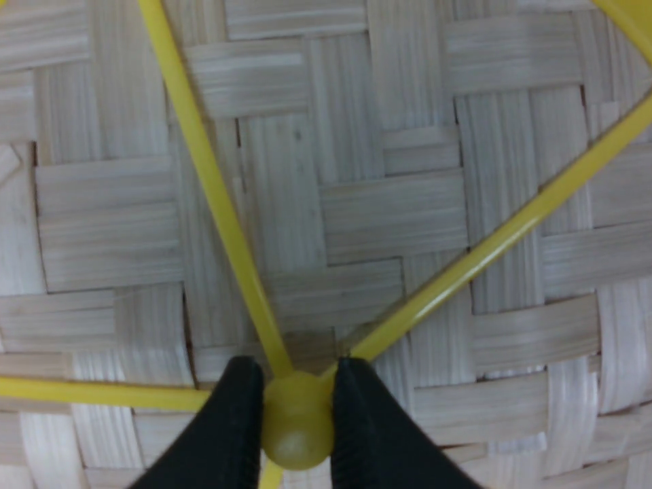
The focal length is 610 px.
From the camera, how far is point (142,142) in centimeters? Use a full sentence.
The z-distance from the camera to point (142,142) is 12.0 cm.
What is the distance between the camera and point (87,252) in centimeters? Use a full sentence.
The camera is separated from point (87,252) by 11.9 cm.
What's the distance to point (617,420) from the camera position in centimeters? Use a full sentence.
The distance between the lens and point (617,420) is 13.4 cm.
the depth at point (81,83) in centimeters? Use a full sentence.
Point (81,83) sits 11.9 cm from the camera.
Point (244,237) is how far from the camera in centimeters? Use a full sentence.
The distance from the camera to point (244,237) is 12.1 cm.
